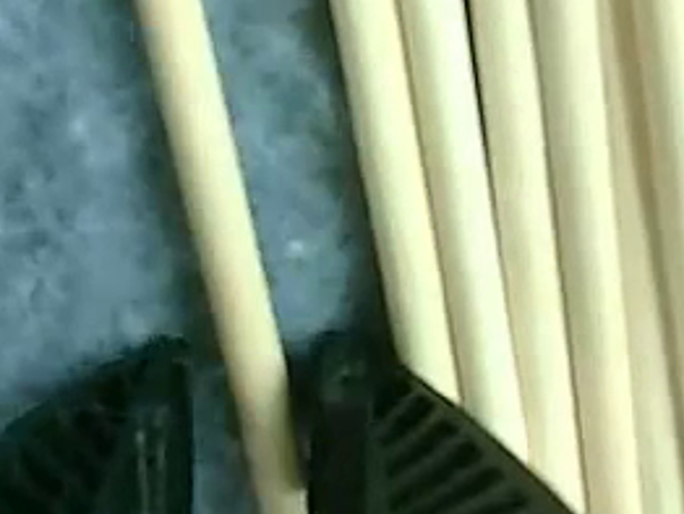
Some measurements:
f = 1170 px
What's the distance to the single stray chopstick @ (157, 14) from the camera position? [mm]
105 millimetres
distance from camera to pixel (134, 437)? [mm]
107 millimetres
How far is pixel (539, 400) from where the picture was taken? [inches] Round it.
5 inches
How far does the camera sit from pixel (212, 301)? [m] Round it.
0.12 metres
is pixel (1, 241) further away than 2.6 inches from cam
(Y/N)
Y
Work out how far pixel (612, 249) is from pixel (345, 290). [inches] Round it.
1 inch
